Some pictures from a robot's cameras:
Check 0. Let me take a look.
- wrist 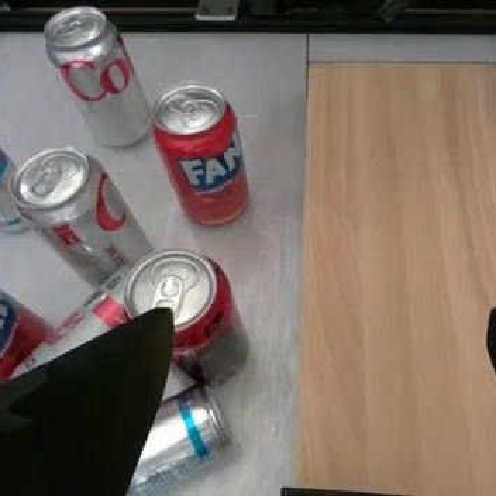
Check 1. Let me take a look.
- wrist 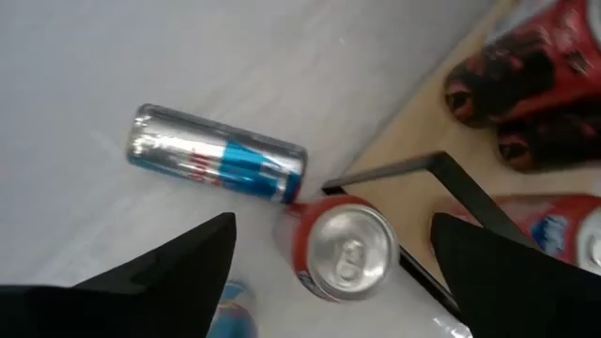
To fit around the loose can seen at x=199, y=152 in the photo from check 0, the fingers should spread 2.4 inches.
